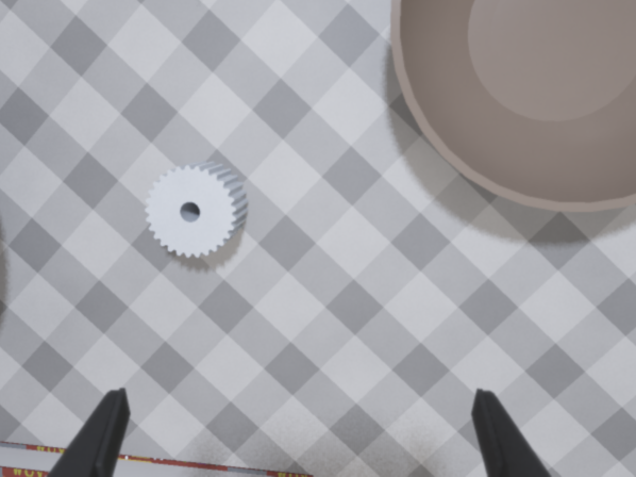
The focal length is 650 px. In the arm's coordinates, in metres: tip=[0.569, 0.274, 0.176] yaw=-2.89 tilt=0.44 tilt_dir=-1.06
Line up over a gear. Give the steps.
Gear: pixel (183, 214)
Where the gripper would land: (341, 262)
Offset right in the image ≈ -0.058 m
Offset up in the image ≈ 0.021 m
Image right, in the arm's axes = (cos(yaw), sin(yaw)) = (cos(-2.89), sin(-2.89)) = (-0.969, -0.249)
Image up, in the arm's axes = (-sin(yaw), cos(yaw)) = (0.249, -0.969)
Move = offset right × image right + offset up × image up = -0.058 × (-0.969, -0.249) + 0.021 × (0.249, -0.969) = (0.061, -0.006) m
Target = tip + move = (0.569, 0.274) + (0.061, -0.006) = (0.630, 0.268) m
Distance to move = √(0.061² + (-0.006)²) = 0.061 m
Lined up before the move (within 0.02 m)? 0.061 ≥ 0.02, so no
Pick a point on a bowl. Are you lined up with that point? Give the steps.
Bowl: pixel (538, 78)
Where the gripper would land: (341, 262)
Offset right in the image ≈ 0.070 m
Offset up in the image ≈ 0.072 m
Image right, in the arm's axes = (cos(yaw), sin(yaw)) = (cos(-2.89), sin(-2.89)) = (-0.969, -0.249)
Image up, in the arm's axes = (-sin(yaw), cos(yaw)) = (0.249, -0.969)
Move = offset right × image right + offset up × image up = 0.070 × (-0.969, -0.249) + 0.072 × (0.249, -0.969) = (-0.050, -0.087) m
Target = tip + move = (0.569, 0.274) + (-0.050, -0.087) = (0.519, 0.187) m
Distance to move = √((-0.050)² + (-0.087)²) = 0.100 m
Lined up (within 0.02 m)? 0.100 ≥ 0.02, so no
